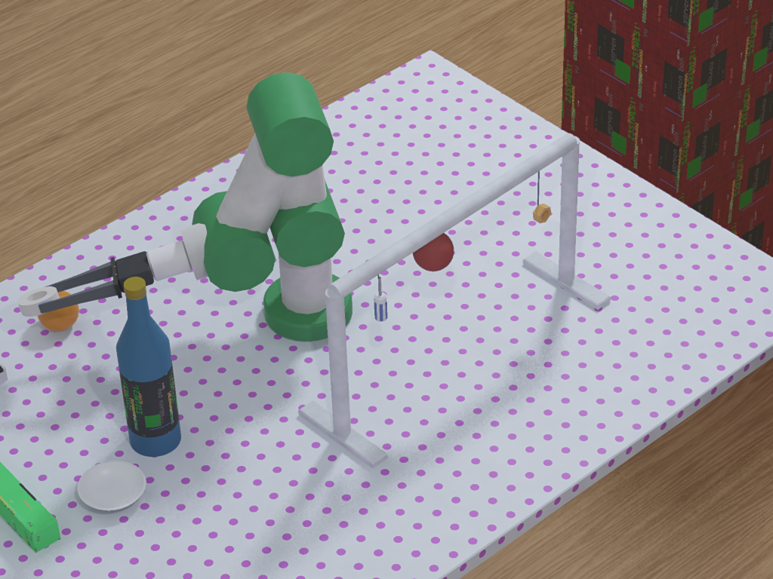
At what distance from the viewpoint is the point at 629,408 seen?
325.0 cm

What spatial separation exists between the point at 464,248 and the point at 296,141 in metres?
0.498

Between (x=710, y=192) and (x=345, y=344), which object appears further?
(x=710, y=192)

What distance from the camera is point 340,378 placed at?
312.7cm

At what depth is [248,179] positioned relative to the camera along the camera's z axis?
10.500ft

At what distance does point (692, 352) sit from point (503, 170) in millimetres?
534

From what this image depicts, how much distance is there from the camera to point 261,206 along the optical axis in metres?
3.217

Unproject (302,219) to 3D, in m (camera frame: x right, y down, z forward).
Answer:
(-0.124, -0.103, 3.231)

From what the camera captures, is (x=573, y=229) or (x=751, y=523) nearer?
(x=573, y=229)

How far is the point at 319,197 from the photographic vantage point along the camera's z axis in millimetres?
3247

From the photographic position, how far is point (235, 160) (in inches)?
146.94

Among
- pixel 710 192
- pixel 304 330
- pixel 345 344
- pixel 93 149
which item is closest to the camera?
pixel 345 344

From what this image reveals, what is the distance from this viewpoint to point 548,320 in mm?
3401

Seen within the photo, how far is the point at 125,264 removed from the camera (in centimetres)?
328.6

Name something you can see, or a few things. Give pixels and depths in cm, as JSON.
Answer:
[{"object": "nut", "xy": [541, 213], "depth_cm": 329.5}, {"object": "bowl", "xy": [112, 485], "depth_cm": 315.4}]

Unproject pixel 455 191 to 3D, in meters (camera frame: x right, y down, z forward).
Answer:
(0.115, -0.164, 3.652)

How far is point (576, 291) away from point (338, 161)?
523 mm

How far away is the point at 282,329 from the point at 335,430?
241mm
